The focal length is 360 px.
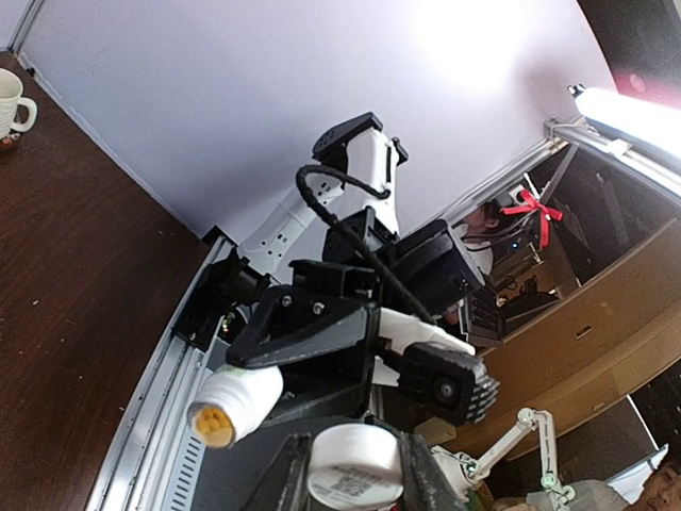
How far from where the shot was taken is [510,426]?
231.8cm

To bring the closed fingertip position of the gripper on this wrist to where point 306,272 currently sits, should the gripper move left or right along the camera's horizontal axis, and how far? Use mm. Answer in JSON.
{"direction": "left", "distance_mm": 29}

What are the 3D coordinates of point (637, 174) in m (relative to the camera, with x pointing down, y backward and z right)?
(-0.132, -0.390, 0.412)

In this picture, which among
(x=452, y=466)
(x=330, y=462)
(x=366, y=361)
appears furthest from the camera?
(x=452, y=466)

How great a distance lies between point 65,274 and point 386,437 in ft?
1.758

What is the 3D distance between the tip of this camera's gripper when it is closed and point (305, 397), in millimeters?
92

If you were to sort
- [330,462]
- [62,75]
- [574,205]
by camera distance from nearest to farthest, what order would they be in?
1. [330,462]
2. [62,75]
3. [574,205]

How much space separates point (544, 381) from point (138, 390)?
2.683 metres

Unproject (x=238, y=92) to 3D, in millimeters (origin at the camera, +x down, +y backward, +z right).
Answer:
(-336, -616, -217)

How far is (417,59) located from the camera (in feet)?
1.926

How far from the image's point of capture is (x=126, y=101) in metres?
0.607

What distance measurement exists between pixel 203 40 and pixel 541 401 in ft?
9.163

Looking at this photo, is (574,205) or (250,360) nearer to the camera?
(250,360)

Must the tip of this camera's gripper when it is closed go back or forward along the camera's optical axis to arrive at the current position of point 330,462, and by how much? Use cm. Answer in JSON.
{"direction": "back", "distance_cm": 1.9}

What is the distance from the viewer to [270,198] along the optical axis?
0.736 m

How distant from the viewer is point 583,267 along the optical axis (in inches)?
152.14

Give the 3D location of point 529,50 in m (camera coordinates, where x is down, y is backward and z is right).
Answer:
(-0.424, -0.560, 0.352)

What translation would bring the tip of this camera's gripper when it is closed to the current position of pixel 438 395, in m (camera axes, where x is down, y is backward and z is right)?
(0.014, -0.080, 0.044)

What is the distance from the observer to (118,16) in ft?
1.664

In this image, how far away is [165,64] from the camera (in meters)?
0.575

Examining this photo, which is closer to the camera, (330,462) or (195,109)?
(330,462)

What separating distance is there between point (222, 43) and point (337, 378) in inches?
25.62

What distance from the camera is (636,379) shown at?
211.0 centimetres

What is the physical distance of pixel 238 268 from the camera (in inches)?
21.27

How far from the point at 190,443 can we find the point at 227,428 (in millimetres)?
409

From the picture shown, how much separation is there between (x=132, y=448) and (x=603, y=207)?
4.799 metres

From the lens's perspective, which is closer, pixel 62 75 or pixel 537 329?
pixel 62 75
